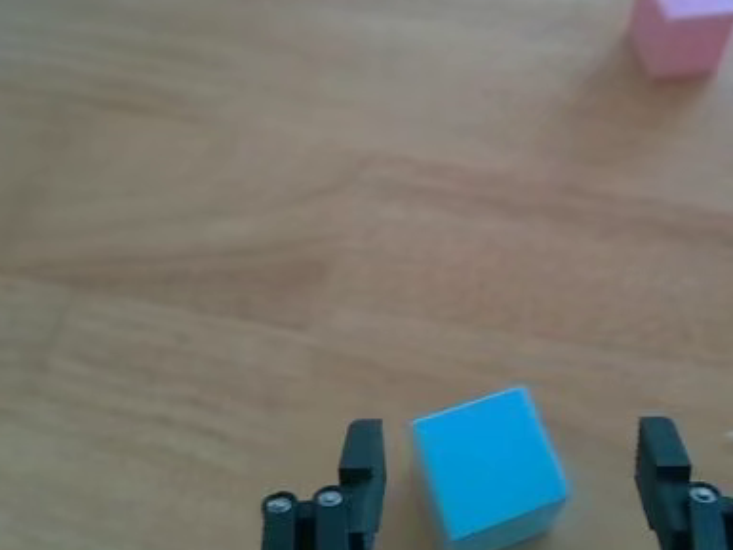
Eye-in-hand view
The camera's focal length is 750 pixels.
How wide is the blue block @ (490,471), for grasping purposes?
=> Roughly 1.3 inches.
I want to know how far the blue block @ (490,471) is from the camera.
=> Maybe 6.9 inches.
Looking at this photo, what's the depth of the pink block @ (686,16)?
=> 10.8 inches from the camera.
